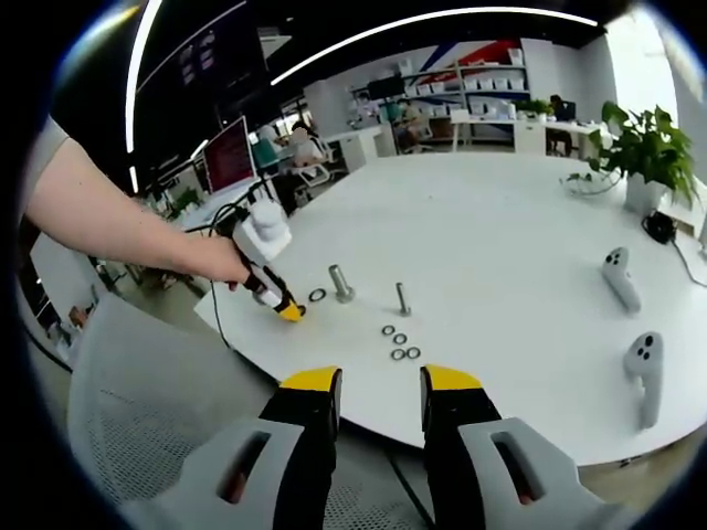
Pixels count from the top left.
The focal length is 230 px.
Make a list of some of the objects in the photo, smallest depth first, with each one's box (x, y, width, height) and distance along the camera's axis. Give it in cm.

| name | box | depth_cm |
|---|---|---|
| silver metal bolt | [329, 265, 26, 39] | 38.6 |
| computer monitor | [203, 117, 53, 76] | 70.4 |
| green potted plant | [514, 99, 39, 22] | 185.5 |
| green potted plant | [170, 188, 31, 31] | 248.6 |
| computer monitor | [367, 76, 37, 24] | 301.3 |
| white office chair | [402, 118, 34, 37] | 390.7 |

